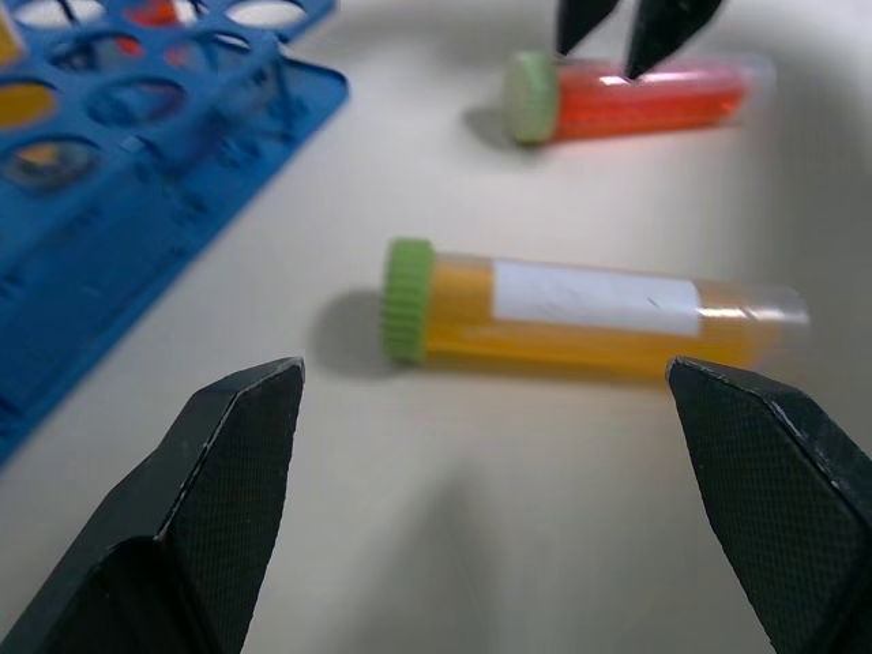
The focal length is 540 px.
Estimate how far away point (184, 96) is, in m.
0.171
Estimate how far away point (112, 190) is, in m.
0.147
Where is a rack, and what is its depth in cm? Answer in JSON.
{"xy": [124, 190], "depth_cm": 15.1}
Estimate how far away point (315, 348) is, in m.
0.160
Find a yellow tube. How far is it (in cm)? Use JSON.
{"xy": [586, 315], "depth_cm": 14.5}
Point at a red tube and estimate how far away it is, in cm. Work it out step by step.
Position in the image: (635, 97)
Endpoints: (503, 98), (743, 98)
Size in pixels = 743 − 503 = 240 px
Real size ≈ 10.5 cm
Depth = focal length × real size ÷ size in pixels = 540 × 10.5 ÷ 240 = 23.6 cm
